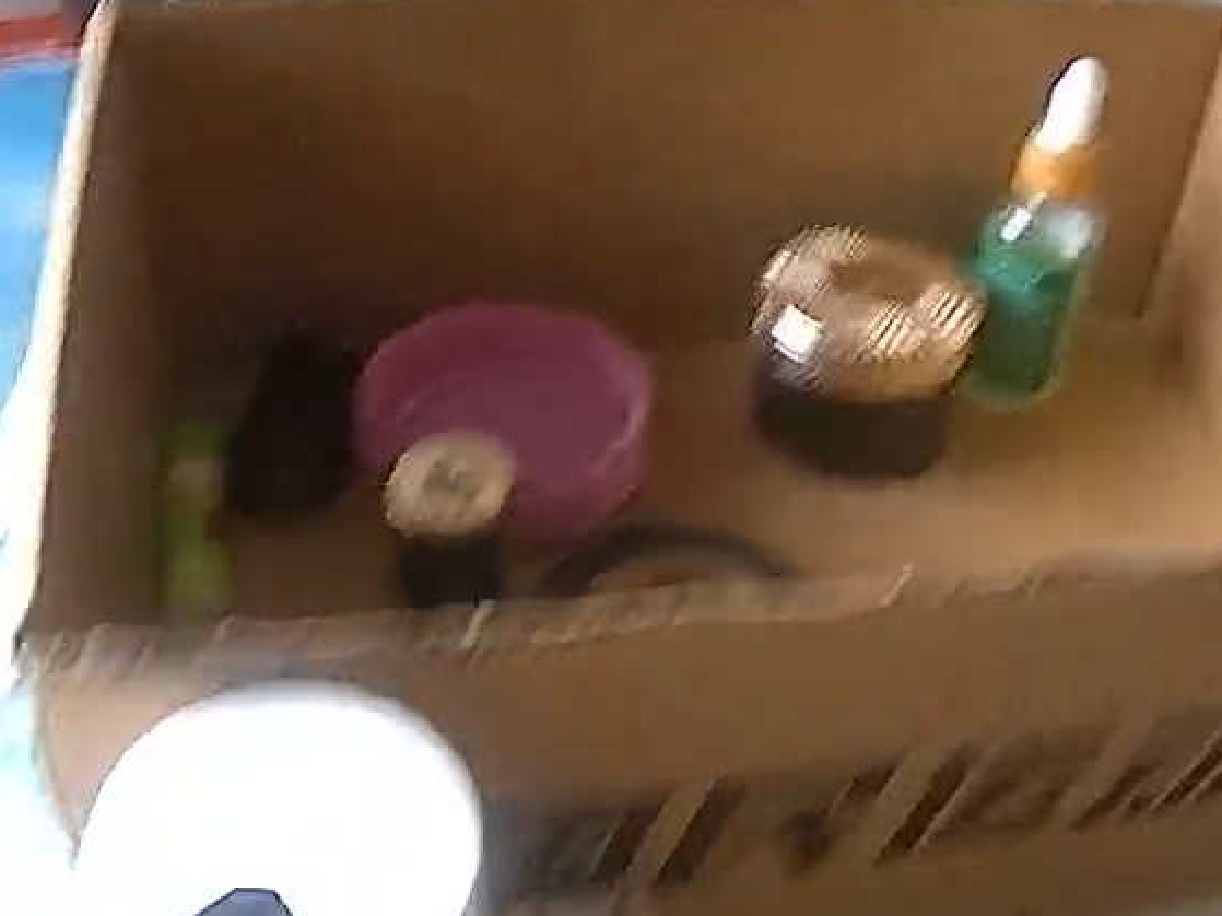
[request] Between the white cylindrical container and the pink bowl, which is at greater depth?
[reply] pink bowl
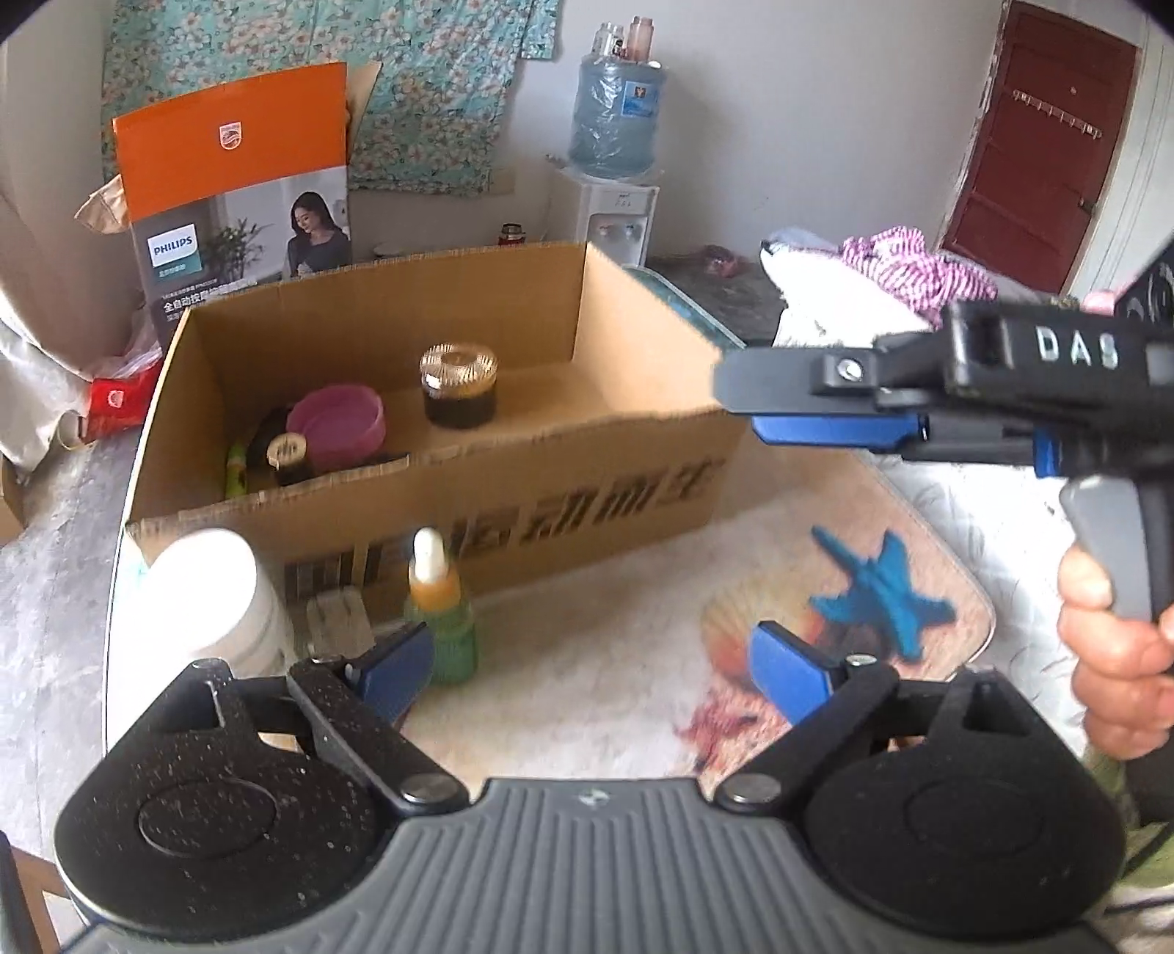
[request] Between the cardboard box @ 605,448 and the pink bowl, which is at greater depth?
[reply] pink bowl
